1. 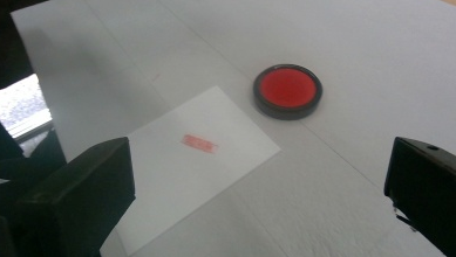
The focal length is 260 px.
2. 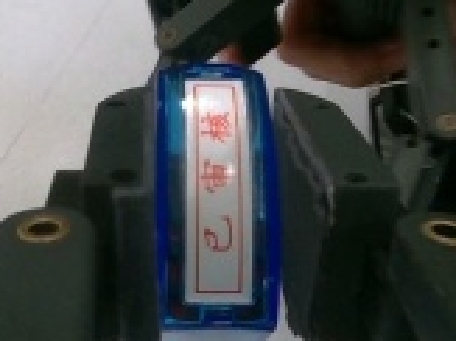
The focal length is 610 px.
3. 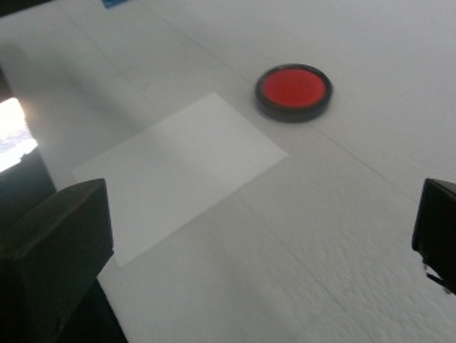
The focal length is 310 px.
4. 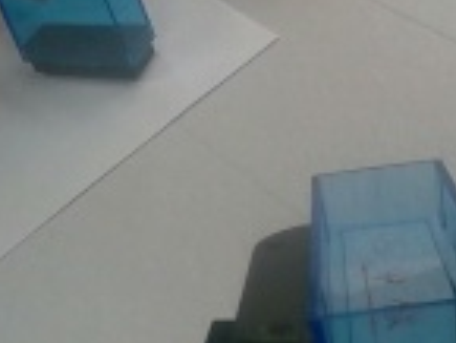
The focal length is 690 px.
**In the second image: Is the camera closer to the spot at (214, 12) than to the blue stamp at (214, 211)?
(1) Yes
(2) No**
(2) No

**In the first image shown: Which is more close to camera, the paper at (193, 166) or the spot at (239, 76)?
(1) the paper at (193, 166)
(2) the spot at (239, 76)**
(1) the paper at (193, 166)

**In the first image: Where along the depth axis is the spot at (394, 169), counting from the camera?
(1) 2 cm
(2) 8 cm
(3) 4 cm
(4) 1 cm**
(2) 8 cm

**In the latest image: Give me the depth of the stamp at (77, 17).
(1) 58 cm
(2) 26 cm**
(2) 26 cm

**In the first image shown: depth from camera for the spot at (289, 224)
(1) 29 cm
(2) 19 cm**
(2) 19 cm

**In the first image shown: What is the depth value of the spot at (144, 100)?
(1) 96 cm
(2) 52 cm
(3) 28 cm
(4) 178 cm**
(3) 28 cm

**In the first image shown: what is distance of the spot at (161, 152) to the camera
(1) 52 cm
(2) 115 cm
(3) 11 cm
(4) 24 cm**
(4) 24 cm

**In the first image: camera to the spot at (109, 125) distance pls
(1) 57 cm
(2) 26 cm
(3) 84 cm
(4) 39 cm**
(2) 26 cm

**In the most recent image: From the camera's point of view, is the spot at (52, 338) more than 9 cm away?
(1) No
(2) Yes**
(2) Yes

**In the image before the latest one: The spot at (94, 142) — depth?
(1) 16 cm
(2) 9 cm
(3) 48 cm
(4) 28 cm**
(4) 28 cm

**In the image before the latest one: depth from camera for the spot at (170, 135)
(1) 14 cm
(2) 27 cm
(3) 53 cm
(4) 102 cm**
(2) 27 cm

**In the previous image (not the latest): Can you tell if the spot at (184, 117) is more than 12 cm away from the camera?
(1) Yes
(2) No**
(1) Yes

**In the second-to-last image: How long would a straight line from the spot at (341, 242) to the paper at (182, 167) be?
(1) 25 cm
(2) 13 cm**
(2) 13 cm

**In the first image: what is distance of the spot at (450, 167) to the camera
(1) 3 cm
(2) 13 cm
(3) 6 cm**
(3) 6 cm

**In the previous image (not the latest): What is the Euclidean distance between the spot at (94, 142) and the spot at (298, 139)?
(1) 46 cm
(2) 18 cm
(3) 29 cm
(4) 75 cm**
(2) 18 cm

